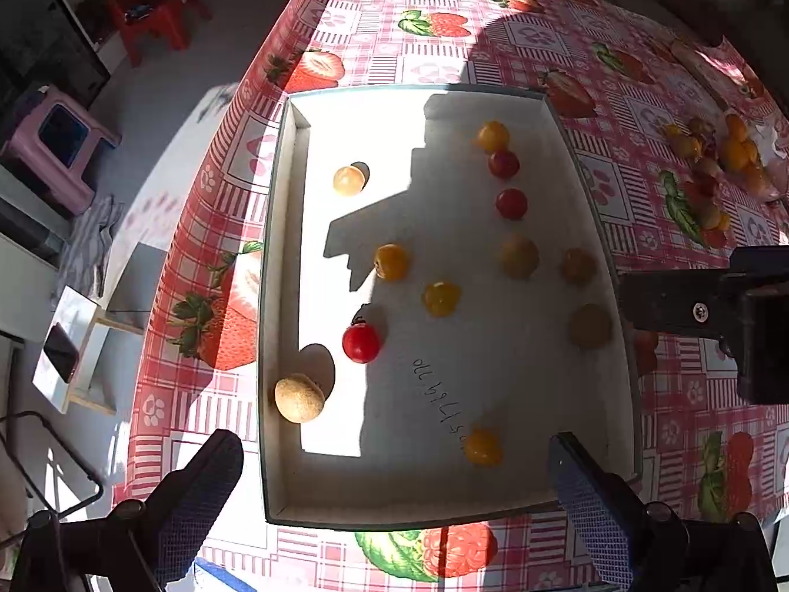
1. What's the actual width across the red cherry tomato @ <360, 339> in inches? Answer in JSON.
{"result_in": 0.8}
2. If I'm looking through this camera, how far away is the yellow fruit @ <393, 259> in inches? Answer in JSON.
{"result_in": 8.2}
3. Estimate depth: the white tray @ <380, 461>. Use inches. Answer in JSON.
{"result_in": 7.7}
